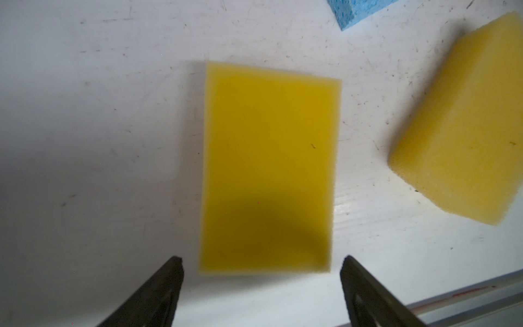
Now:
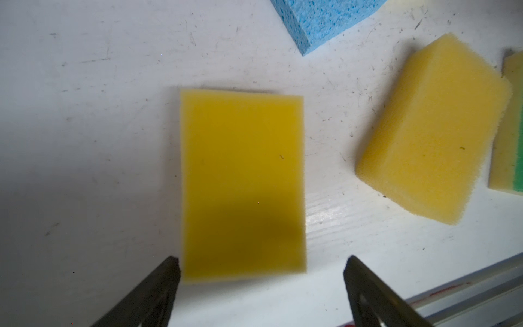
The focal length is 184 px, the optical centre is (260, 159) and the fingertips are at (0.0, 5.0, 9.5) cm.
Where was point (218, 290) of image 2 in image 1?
[231, 281]
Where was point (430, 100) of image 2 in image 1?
[483, 87]
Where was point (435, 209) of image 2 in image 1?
[476, 207]
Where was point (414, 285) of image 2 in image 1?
[438, 285]
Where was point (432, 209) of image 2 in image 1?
[473, 207]
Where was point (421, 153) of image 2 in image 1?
[468, 145]
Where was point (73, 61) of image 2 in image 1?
[92, 18]
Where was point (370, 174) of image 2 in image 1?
[407, 166]
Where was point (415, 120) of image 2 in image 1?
[464, 109]
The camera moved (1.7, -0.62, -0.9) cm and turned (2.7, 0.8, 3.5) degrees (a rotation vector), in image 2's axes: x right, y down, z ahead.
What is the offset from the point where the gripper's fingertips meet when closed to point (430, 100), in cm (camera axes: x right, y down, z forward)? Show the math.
Match in image 1: (483, 87)
Lens distortion: small
Without the rotation = (483, 87) rotated by (-2.7, -0.8, -3.5) degrees = (468, 85)
Disparity in x = 468 - 430 = 38 px
Pixels from centre = 468 - 260 = 208 px
Depth = (focal length · move right - pixels from centre · move ahead) / disparity = (184 · 1.7 - 208 · (-0.9)) / 38 = (312.8 - (-187.2)) / 38 = 500 / 38 = 13.2 cm
Right of the camera ≈ 12.2 cm
Down from the camera ≈ -4.0 cm
Offset = (right, down, depth) - fingertips = (12.2, -4.0, 13.2) - (0.0, 5.0, 9.5) = (12.2, -9.0, 3.7) cm
Would closing now pinch that exact spot? no
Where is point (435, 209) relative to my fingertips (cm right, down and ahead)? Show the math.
Match in image 1: (476, 207)
Lens distortion: small
Without the rotation = (476, 207) rotated by (-2.7, -0.8, -3.5) degrees = (475, 202)
Disparity in x = 475 - 435 = 40 px
Pixels from centre = 475 - 260 = 215 px
Depth = (focal length · move right - pixels from centre · move ahead) / disparity = (184 · 1.7 - 215 · (-0.9)) / 40 = (312.8 - (-193.5)) / 40 = 506.3 / 40 = 12.7 cm
Right of the camera ≈ 12.1 cm
Down from the camera ≈ 3.2 cm
Offset = (right, down, depth) - fingertips = (12.1, 3.2, 12.7) - (0.0, 5.0, 9.5) = (12.1, -1.8, 3.2) cm
Would closing now pinch that exact spot? no
